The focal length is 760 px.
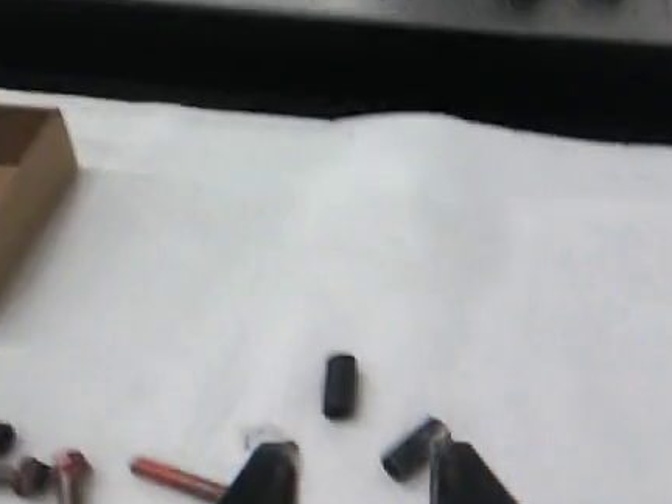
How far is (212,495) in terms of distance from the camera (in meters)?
0.333

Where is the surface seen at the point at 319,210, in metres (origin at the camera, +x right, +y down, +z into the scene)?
(-0.009, -0.024, 0.432)

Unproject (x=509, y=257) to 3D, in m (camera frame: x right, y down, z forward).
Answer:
(0.094, 0.003, 0.407)

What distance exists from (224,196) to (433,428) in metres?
0.349

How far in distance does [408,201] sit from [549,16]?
0.202 m

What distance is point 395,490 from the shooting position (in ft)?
1.088

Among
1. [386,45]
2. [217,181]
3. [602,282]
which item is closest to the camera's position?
[602,282]

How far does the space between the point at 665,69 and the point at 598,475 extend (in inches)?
12.08

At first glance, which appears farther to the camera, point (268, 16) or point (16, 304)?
point (268, 16)

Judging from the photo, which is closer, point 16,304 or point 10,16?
point 16,304

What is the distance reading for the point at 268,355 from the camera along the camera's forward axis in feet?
1.235

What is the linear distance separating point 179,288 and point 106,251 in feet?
0.166

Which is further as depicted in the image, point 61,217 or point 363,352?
point 61,217

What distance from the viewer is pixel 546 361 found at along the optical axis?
36.7cm

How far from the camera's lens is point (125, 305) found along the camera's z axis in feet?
1.306

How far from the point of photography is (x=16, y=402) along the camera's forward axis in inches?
14.44

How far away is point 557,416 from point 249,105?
338 mm

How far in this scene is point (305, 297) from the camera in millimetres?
397

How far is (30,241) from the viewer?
42.5cm

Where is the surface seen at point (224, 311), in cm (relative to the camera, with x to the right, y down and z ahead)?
(-5.8, 3.1, 39.3)

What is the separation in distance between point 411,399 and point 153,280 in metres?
0.153

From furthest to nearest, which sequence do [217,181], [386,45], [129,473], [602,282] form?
[386,45] → [217,181] → [602,282] → [129,473]

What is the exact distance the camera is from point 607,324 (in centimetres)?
37.9
